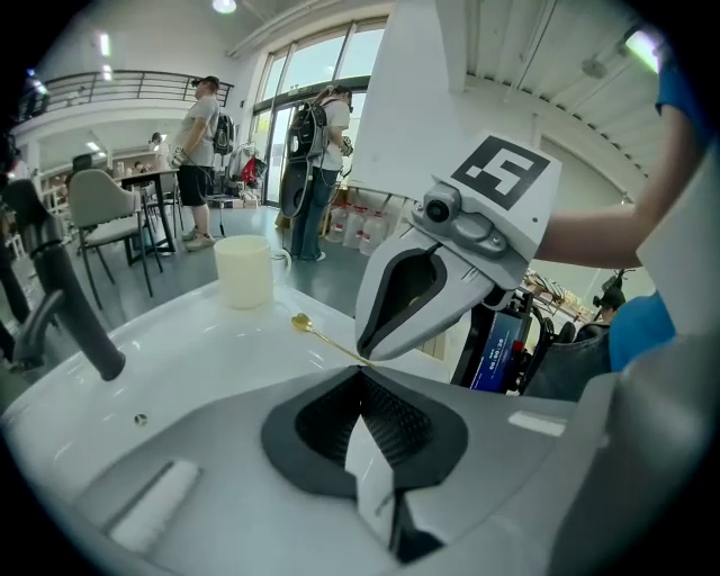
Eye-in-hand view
> Which is closer to where the photo was taken from, pixel (287, 219) or pixel (423, 189)?
Pixel (423, 189)
> Judging by depth only, is pixel (453, 277) nearer to the viewer than pixel (344, 197)?
Yes
> Camera-wise, pixel (423, 151) or pixel (278, 275), which is closer?
Pixel (278, 275)
